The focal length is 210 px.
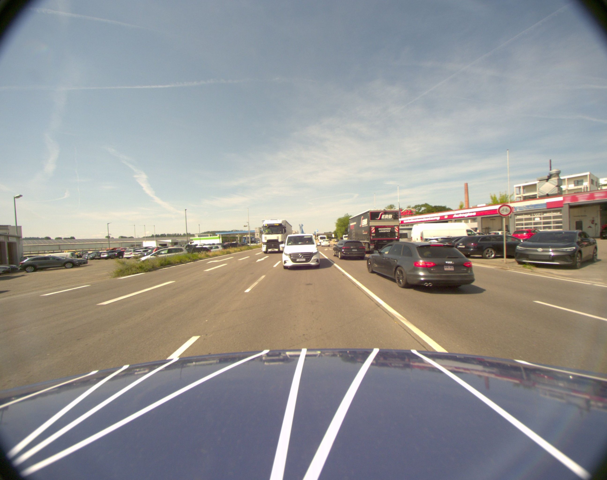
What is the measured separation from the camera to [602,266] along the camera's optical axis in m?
9.71

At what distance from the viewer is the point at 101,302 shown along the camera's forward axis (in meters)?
6.43

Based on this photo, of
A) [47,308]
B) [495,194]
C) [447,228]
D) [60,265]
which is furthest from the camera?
[495,194]

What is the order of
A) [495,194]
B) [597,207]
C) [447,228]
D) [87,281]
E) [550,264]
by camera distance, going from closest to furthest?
[550,264]
[87,281]
[447,228]
[597,207]
[495,194]

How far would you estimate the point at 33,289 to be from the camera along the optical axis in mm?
11064

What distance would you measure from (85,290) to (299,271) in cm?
870

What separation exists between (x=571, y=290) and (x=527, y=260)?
3828 millimetres

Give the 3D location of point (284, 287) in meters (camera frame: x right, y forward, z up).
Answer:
(-0.72, 7.51, -1.57)

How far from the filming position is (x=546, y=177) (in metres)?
34.1

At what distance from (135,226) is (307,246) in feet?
207

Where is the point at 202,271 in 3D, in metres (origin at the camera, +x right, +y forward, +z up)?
(-6.05, 12.64, -1.70)

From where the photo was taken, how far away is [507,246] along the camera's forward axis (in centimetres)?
1261

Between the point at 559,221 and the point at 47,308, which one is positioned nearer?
the point at 47,308

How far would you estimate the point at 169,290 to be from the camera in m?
7.73

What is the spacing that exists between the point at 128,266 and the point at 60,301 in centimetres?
555

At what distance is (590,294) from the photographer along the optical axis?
608cm

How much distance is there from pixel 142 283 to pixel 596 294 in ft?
51.8

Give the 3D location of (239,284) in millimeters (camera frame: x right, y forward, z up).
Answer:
(-2538, 8345, -1643)

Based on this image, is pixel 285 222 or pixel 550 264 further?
pixel 285 222

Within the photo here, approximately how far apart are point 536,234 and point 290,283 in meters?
31.4

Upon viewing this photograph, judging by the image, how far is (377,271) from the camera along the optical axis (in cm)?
824

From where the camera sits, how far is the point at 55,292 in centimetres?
907

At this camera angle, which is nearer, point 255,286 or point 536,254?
point 255,286
